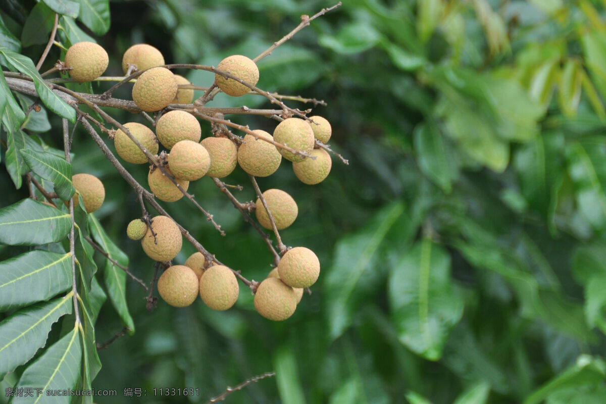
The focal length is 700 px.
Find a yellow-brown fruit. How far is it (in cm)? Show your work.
Position in the image: (218, 288)
Endpoints: (215, 265), (223, 309)
Size in pixels = sqrt((223 - 215)^2 + (309 - 265)^2) = 45 px
Actual size ≈ 2.4 cm
Depth = focal length * actual size / size in pixels = 700 * 2.4 / 45 = 37.3 cm
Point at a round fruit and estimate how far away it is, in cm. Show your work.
Position in the image: (162, 239)
Endpoints: (158, 260), (166, 216)
Size in pixels = sqrt((166 - 158)^2 + (260 - 216)^2) = 45 px
Actual size ≈ 2.3 cm
Depth = focal length * actual size / size in pixels = 700 * 2.3 / 45 = 35.8 cm
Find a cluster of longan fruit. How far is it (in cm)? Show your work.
Position in the image: (212, 165)
Endpoints: (96, 44), (294, 308)
Size in pixels = sqrt((294 - 96)^2 + (308 - 44)^2) = 330 px
Actual size ≈ 17.4 cm
Depth = focal length * actual size / size in pixels = 700 * 17.4 / 330 = 36.9 cm
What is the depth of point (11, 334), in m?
0.325
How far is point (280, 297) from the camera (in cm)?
37.8
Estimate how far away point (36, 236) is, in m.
0.346
